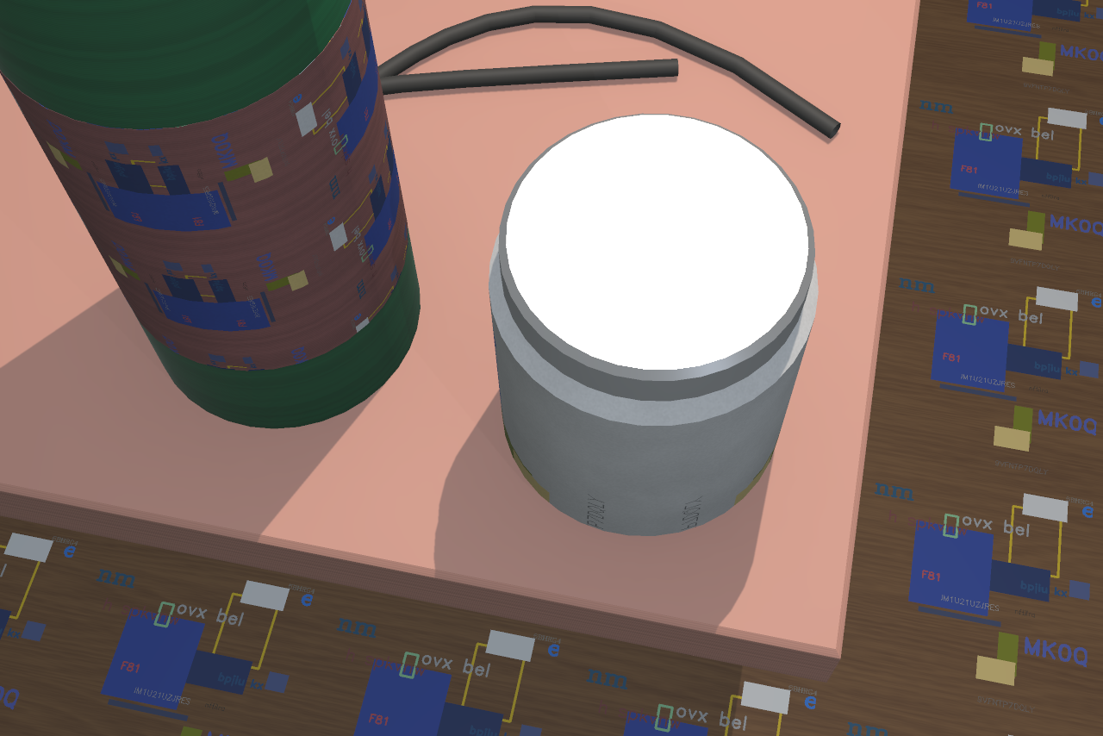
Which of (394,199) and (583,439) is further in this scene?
(394,199)

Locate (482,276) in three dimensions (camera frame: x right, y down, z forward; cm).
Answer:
(-2.3, -3.1, 47.4)

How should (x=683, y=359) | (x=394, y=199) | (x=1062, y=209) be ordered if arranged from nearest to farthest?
(x=683, y=359)
(x=394, y=199)
(x=1062, y=209)

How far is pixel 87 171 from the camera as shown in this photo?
334 mm

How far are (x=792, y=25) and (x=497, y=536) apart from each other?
0.23 metres

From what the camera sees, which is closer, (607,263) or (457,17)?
(607,263)

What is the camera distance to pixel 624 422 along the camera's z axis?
1.168 ft

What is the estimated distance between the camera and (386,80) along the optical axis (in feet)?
1.66

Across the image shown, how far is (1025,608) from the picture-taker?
1.13m

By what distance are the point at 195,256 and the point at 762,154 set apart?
14.8 cm

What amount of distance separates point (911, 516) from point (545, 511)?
2.612ft

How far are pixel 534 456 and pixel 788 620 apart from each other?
0.09 m

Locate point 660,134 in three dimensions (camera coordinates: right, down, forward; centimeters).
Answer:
(2.9, -6.1, 37.2)

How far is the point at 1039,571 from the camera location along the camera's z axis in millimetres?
1145

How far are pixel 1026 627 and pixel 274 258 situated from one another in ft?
2.99

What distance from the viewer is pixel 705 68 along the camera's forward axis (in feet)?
1.68

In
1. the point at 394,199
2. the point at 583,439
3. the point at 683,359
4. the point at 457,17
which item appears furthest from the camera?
the point at 457,17

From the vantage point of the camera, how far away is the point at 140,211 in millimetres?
342

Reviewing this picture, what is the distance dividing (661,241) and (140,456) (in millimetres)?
189

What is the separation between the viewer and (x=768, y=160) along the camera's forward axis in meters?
0.37

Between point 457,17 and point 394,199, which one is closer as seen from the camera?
point 394,199

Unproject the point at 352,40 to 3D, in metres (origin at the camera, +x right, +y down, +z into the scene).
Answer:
(-0.047, -0.077, 0.334)

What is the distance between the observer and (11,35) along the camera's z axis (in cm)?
29.3
